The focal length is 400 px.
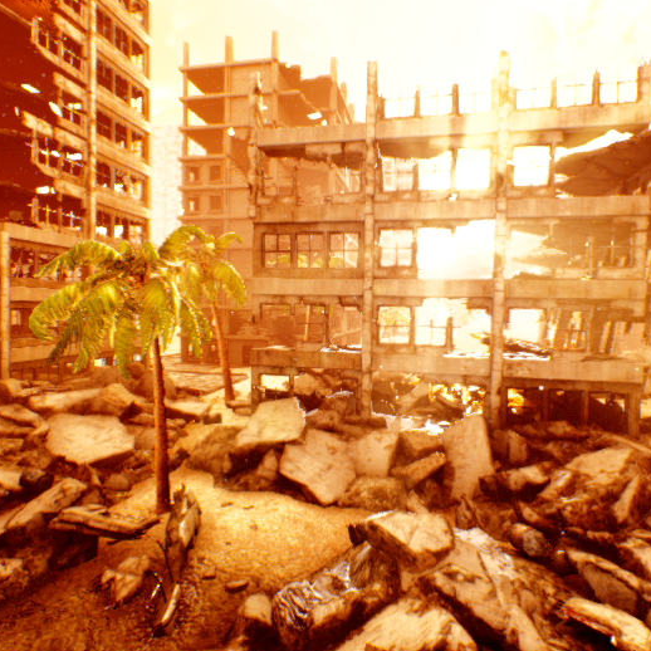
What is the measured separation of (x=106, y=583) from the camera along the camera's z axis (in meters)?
9.19

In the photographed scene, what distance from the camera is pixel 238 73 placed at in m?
41.7

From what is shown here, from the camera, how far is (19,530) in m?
10.7

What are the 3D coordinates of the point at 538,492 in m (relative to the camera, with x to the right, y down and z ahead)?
(5.99, 4.65, 10.93)

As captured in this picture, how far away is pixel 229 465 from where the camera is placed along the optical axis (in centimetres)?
1415

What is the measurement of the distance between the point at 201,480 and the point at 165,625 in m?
7.10

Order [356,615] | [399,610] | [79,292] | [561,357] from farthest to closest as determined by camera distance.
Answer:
1. [561,357]
2. [79,292]
3. [356,615]
4. [399,610]

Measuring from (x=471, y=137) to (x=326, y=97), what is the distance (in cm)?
3728

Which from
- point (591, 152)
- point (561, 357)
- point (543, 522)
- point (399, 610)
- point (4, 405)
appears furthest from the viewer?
point (4, 405)

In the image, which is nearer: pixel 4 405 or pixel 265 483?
pixel 265 483

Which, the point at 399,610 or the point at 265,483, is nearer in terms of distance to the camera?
the point at 399,610

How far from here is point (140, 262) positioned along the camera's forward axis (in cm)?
1278

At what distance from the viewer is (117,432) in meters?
17.2

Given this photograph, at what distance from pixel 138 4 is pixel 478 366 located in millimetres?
33682

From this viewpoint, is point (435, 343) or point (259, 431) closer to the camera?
point (259, 431)

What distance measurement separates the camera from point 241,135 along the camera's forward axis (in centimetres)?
4177

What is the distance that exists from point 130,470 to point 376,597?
1142 cm

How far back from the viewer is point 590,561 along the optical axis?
7210mm

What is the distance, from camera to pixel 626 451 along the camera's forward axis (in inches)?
423

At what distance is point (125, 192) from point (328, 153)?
19.9 metres

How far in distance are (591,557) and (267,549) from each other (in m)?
7.05

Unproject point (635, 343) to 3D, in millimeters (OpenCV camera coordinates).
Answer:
(53436, 3060, 65337)

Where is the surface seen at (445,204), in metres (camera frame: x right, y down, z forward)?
(4.68, -4.71, 15.13)
